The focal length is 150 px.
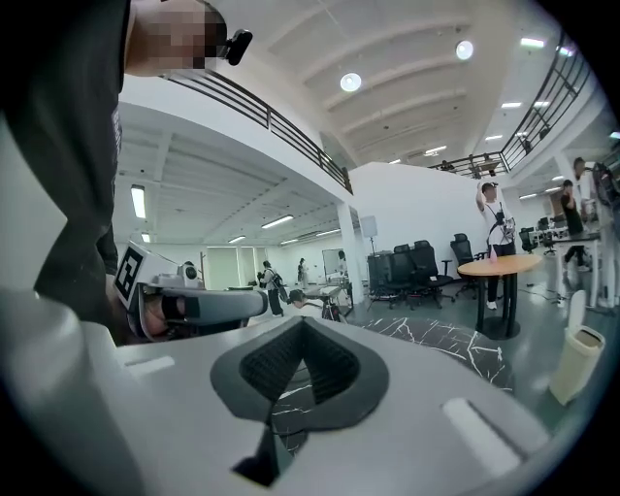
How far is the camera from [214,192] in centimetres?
245.2

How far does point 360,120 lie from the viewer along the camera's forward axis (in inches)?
169.14

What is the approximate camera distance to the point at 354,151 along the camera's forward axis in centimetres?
573.4

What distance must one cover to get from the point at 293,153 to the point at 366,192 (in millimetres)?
2567

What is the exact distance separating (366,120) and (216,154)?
5574 millimetres

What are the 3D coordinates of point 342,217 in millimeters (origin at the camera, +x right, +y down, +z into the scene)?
(768, -721, 3426)

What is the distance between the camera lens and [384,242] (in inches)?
141.53

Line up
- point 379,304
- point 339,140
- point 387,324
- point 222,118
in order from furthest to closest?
point 339,140
point 379,304
point 222,118
point 387,324

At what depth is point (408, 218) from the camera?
321.2 cm

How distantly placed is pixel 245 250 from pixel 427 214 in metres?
6.051

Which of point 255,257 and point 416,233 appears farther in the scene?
point 255,257

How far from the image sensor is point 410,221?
318.5 cm

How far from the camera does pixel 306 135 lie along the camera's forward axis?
301.9 cm

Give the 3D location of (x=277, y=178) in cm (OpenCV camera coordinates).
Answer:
(-59.7, -126.6, 246.5)

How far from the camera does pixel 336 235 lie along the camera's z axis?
19.372 feet

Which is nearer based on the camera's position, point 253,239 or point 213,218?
point 213,218

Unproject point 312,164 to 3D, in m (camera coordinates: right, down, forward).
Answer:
(0.057, -1.570, 2.529)

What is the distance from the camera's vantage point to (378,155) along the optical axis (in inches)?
243.74

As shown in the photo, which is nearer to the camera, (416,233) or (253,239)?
(416,233)

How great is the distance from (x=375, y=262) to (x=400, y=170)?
8.555 ft

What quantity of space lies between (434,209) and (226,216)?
524.3cm

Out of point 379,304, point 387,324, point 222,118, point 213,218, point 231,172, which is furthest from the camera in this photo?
point 213,218

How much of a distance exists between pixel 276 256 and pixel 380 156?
704.7cm
